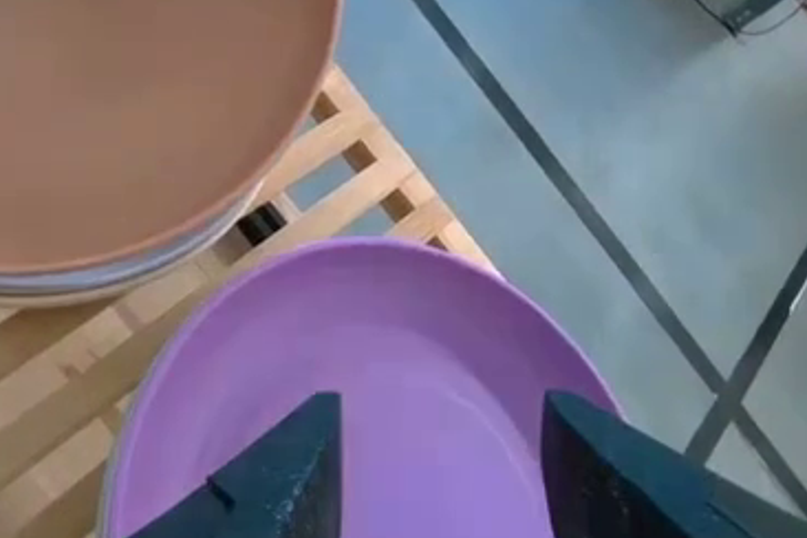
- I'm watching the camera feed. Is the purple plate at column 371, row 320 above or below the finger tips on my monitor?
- Above
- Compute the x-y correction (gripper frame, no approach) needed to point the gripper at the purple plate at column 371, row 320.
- Left 13 mm, down 38 mm
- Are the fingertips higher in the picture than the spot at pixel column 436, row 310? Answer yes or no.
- No
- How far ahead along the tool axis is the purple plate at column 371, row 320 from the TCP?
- About 133 mm
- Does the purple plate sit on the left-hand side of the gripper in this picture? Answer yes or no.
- Yes
